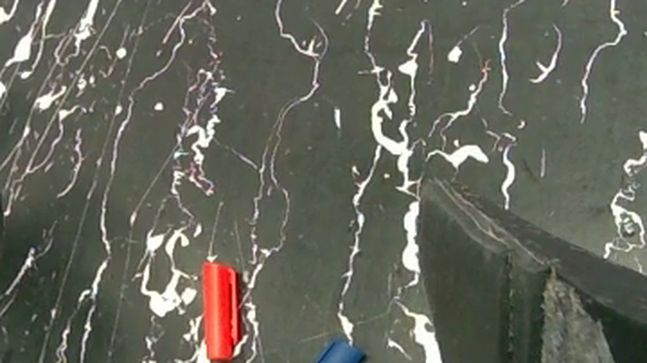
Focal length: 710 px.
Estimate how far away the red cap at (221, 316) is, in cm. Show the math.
Physical span ≈ 4.0 cm
Edge pixels: (221, 265), (221, 360)
Span in pixels = 360 - 265 = 95 px
Depth = focal length × physical span / span in pixels = 710 × 4.0 / 95 = 29.9 cm
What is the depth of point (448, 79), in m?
0.31
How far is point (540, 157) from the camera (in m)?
0.28
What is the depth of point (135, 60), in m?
0.40
